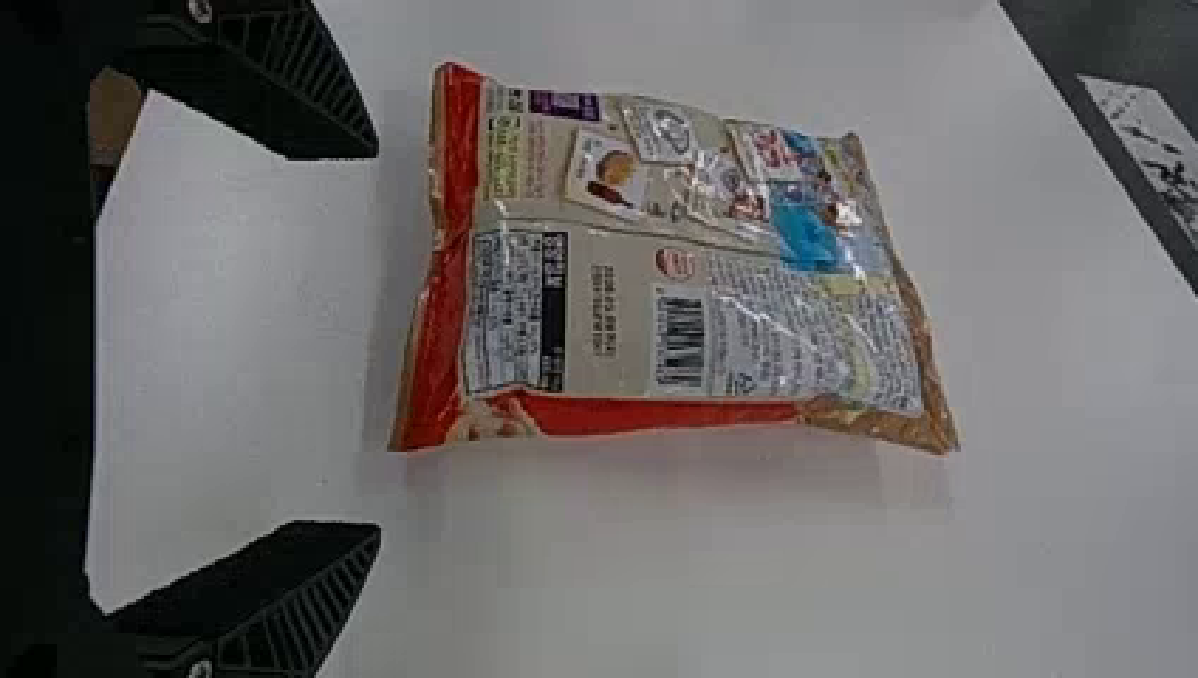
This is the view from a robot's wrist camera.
1. How long is the barcode in reality?
3.2 cm
2. I need the width of the crinkled snack bag.
19.6 cm
3. The barcode: how wide?
1.7 cm
